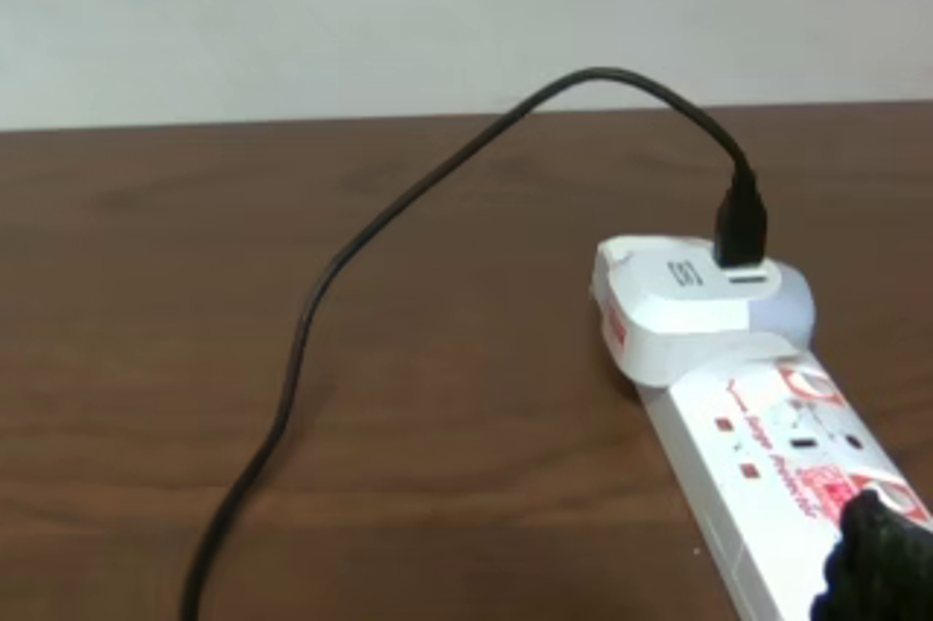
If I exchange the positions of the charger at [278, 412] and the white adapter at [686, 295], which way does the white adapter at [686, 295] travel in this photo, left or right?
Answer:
Left.
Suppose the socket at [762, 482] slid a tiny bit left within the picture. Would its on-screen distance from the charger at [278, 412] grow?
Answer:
No.
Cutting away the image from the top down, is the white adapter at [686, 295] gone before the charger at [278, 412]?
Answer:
Yes.
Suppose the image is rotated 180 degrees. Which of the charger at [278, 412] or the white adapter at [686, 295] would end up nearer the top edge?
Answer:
The charger.
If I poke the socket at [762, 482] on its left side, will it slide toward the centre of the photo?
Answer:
No.
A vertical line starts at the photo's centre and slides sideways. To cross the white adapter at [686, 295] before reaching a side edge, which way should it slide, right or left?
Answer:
Right.
